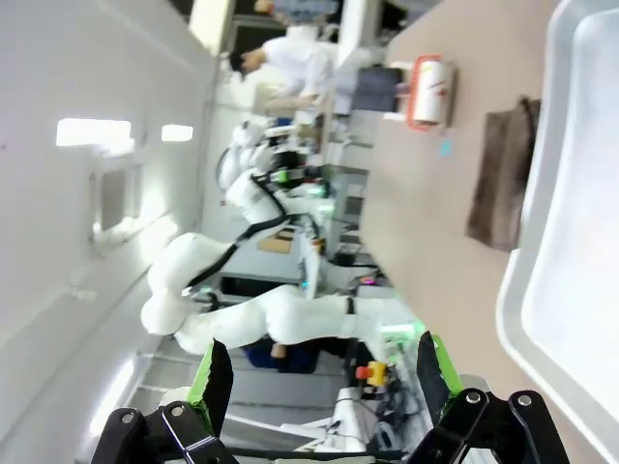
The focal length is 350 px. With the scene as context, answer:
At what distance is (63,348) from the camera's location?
2043 mm

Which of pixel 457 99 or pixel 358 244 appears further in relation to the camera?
pixel 358 244

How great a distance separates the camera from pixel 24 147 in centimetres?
153.1

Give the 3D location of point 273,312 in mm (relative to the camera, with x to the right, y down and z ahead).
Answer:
(-90, 183, 859)

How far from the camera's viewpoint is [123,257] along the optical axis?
10.080 ft

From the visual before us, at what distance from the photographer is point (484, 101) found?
42.8 cm

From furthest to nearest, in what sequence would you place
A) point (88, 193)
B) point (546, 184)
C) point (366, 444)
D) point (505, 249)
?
point (88, 193) → point (366, 444) → point (505, 249) → point (546, 184)

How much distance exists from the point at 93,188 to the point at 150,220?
1.281 m

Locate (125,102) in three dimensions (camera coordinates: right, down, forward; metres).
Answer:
(-1.649, -1.216, 2.690)

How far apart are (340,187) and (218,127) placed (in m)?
3.893

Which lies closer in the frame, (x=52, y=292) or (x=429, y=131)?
(x=429, y=131)

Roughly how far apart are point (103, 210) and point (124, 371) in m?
1.657

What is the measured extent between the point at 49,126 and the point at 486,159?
2394 millimetres

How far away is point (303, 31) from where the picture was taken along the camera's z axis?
4.032 metres

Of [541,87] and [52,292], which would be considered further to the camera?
[52,292]

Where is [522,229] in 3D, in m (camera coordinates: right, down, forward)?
(0.208, -0.009, 0.300)

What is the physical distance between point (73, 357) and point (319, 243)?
2.110 metres

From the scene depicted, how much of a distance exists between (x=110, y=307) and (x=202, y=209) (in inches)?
115.57

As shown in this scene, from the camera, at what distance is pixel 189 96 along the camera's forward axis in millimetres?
4402

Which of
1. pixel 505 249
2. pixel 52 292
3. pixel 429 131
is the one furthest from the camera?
pixel 52 292

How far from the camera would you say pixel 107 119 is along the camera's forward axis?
245.4 cm

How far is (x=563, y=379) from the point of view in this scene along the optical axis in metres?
0.227

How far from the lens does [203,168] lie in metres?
5.502
